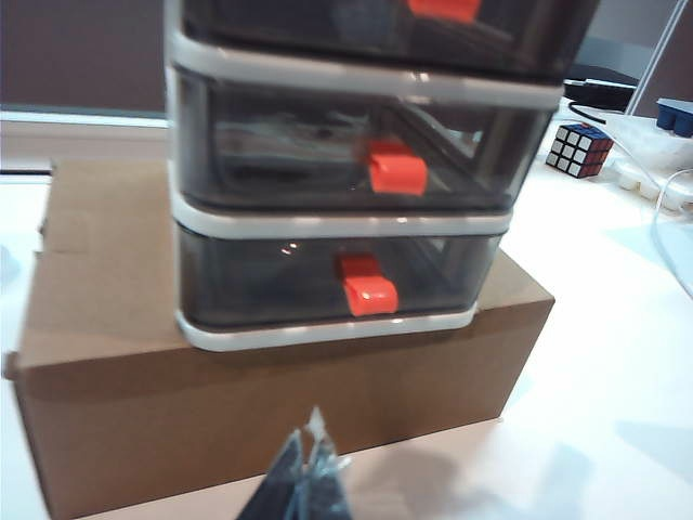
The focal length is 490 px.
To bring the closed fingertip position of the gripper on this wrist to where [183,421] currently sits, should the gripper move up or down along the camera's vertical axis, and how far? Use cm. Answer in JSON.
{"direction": "down", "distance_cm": 3.0}

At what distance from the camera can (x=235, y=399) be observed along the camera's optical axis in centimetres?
21.1

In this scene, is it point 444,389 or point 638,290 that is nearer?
point 444,389

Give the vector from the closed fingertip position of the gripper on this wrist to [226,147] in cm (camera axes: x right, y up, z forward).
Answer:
(-3.1, 7.3, 5.8)

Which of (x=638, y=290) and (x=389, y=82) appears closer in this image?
(x=389, y=82)

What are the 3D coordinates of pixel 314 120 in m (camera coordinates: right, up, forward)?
(-0.013, 0.044, 0.155)

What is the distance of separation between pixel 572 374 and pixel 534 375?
0.031 metres

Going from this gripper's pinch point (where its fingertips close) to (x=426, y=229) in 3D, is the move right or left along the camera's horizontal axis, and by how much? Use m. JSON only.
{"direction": "right", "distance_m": 0.036}

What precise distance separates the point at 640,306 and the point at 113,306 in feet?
1.455

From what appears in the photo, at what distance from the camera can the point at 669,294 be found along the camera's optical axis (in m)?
0.488

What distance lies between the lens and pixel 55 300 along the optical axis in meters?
0.193

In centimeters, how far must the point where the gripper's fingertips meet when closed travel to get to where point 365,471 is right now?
17.7

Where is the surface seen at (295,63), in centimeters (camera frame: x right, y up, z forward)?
(-1.7, 5.7, 14.2)

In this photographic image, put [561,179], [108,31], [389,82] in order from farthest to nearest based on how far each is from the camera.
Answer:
1. [561,179]
2. [108,31]
3. [389,82]

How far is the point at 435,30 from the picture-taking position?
0.498ft

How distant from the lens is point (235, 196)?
0.161 m

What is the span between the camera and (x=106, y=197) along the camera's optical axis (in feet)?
0.880

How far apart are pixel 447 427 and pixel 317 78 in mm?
216

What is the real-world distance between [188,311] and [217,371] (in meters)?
0.030

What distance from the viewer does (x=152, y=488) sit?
0.221 meters

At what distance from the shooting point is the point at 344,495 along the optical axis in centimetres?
23.3

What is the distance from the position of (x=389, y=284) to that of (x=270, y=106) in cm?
7.8

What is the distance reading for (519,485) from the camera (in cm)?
26.5

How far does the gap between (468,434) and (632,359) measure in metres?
0.178

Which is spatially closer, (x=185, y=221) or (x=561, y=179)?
(x=185, y=221)

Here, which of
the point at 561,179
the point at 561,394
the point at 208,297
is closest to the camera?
the point at 208,297

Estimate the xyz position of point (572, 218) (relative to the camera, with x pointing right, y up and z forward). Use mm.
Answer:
(269, 53, 612)
